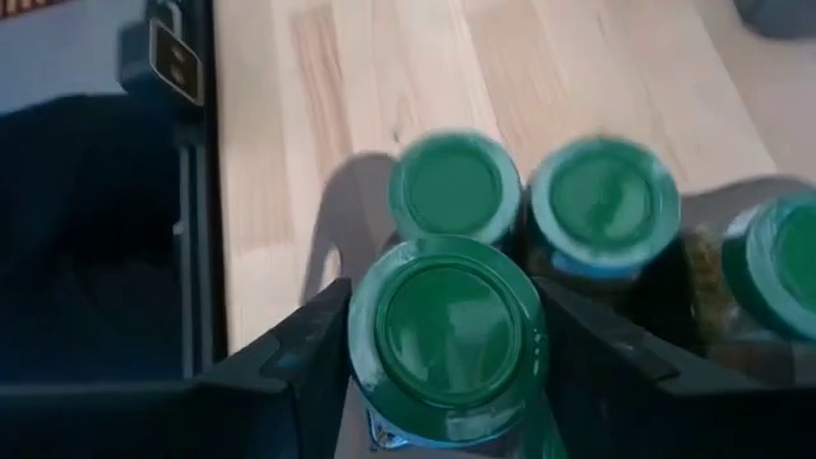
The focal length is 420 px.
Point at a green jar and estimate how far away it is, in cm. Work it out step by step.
Location: (602, 217)
Edge pixels: (528, 188), (670, 241)
Apparent size = √((670 - 528)² + (241 - 188)²) = 152 px
True size ≈ 4.5 cm
Distance = focal length × true size / apparent size = 420 × 4.5 / 152 = 12.4 cm
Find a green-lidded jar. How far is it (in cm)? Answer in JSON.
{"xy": [449, 344], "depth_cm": 8.1}
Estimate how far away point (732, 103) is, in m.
0.245
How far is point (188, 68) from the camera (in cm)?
28.2
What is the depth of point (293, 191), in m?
0.275
